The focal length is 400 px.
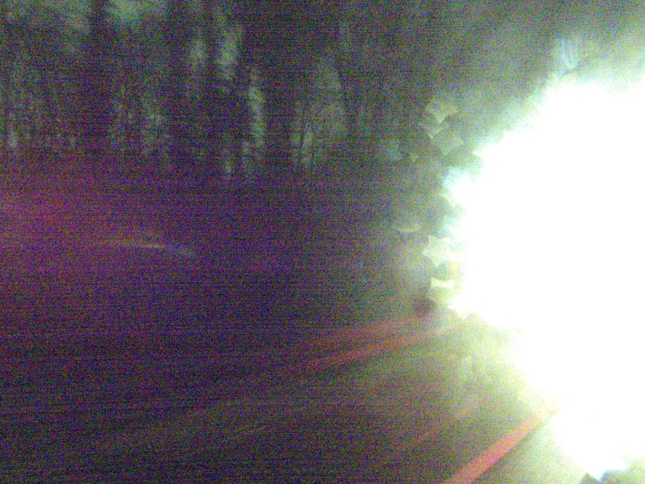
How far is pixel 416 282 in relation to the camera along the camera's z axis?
401 inches

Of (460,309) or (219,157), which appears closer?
(460,309)

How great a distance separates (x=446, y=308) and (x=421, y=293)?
97cm

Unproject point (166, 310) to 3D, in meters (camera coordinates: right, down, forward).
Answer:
(-4.18, 1.78, 10.64)

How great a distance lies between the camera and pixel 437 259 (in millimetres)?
14296

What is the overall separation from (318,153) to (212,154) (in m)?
8.51

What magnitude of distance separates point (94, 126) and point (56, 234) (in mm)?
2087

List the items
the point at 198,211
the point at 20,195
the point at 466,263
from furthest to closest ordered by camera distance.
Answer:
the point at 466,263 > the point at 198,211 > the point at 20,195

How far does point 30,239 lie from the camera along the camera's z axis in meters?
4.59

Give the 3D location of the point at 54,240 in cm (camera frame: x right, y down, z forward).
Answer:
(-324, -1, 475)

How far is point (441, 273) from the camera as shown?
1305 centimetres

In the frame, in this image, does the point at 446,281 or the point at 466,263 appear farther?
the point at 466,263

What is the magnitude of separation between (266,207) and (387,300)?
14.8 ft

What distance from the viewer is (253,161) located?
25.0 meters

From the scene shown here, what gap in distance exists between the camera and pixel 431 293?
34.7ft

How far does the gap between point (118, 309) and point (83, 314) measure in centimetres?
74

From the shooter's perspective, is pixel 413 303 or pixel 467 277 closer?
pixel 413 303

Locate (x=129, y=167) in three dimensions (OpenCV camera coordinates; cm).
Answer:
(-290, -107, 591)

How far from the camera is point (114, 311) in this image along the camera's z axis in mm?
8806

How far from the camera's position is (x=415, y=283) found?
985 centimetres

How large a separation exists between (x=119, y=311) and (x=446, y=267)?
28.8ft

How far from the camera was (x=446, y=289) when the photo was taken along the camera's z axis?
1051cm

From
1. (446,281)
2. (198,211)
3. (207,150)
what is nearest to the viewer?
(198,211)
